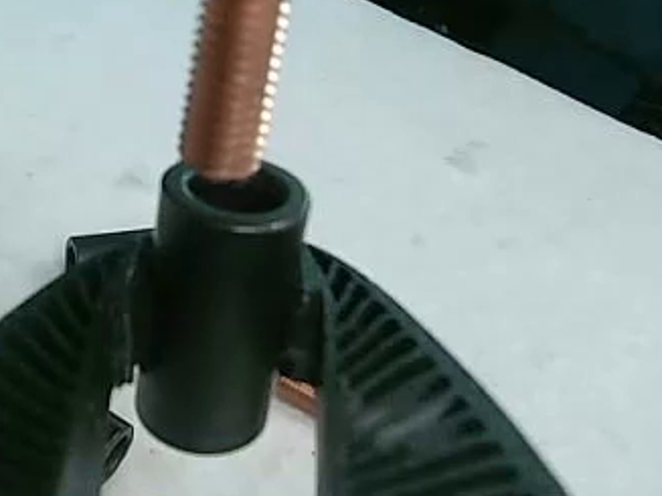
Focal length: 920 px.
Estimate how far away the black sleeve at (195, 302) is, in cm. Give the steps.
Real span ≈ 2.2 cm
Opposite edges: (135, 291), (297, 321)
Span in the image = √((297 − 135)² + (321 − 291)²) = 165 px
Depth = focal length × real span / span in the image = 920 × 2.2 / 165 = 12.3 cm
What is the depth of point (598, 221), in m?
0.366
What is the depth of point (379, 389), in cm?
10.1
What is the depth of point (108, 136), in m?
0.358
